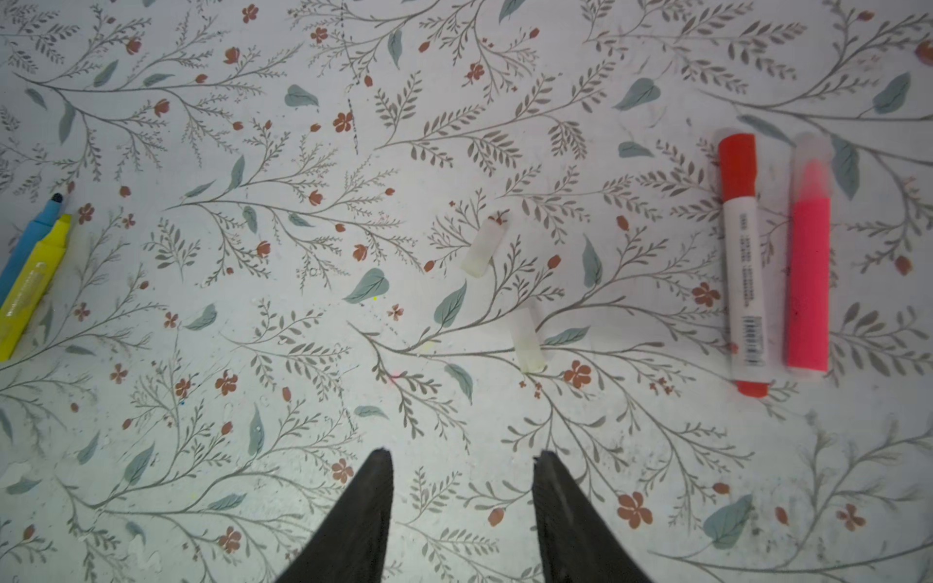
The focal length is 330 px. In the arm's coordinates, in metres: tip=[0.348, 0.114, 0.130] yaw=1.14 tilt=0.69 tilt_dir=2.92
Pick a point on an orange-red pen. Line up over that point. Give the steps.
Orange-red pen: at (742, 282)
Going straight down, the gripper lands at: (490, 407)
Gap right in the image ~ 0.152 m
Gap up in the image ~ 0.070 m
Image right, in the arm's axes = (cos(yaw), sin(yaw)) = (cos(1.14), sin(1.14)) = (0.418, 0.909)
Image up, in the arm's axes = (-sin(yaw), cos(yaw)) = (-0.909, 0.418)
Move = gap right * image right + gap up * image up = 0.152 * (0.418, 0.909) + 0.070 * (-0.909, 0.418) = (0.000, 0.167) m
Target = tip + move = (0.348, 0.114) + (0.000, 0.167) = (0.348, 0.281) m
Distance to move = sqrt(0.000**2 + 0.167**2) = 0.167 m
Lined up to begin with (within 0.02 m)? 0.167 >= 0.02, so no
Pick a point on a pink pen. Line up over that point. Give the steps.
Pink pen: at (808, 282)
Going straight down, the gripper lands at: (490, 407)
Gap right in the image ~ 0.181 m
Gap up in the image ~ 0.068 m
Image right, in the arm's axes = (cos(yaw), sin(yaw)) = (cos(1.14), sin(1.14)) = (0.418, 0.909)
Image up, in the arm's axes = (-sin(yaw), cos(yaw)) = (-0.909, 0.418)
Move = gap right * image right + gap up * image up = 0.181 * (0.418, 0.909) + 0.068 * (-0.909, 0.418) = (0.014, 0.193) m
Target = tip + move = (0.348, 0.114) + (0.014, 0.193) = (0.362, 0.307) m
Distance to move = sqrt(0.014**2 + 0.193**2) = 0.194 m
Lined up to begin with (within 0.02 m)? 0.194 >= 0.02, so no
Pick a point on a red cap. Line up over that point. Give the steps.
Red cap: at (736, 166)
Going straight down, the gripper lands at: (490, 407)
Gap right in the image ~ 0.153 m
Gap up in the image ~ 0.135 m
Image right, in the arm's axes = (cos(yaw), sin(yaw)) = (cos(1.14), sin(1.14)) = (0.418, 0.909)
Image up, in the arm's axes = (-sin(yaw), cos(yaw)) = (-0.909, 0.418)
Move = gap right * image right + gap up * image up = 0.153 * (0.418, 0.909) + 0.135 * (-0.909, 0.418) = (-0.059, 0.196) m
Target = tip + move = (0.348, 0.114) + (-0.059, 0.196) = (0.289, 0.310) m
Distance to move = sqrt((-0.059)**2 + 0.196**2) = 0.205 m
Lined up to begin with (within 0.02 m)? 0.205 >= 0.02, so no
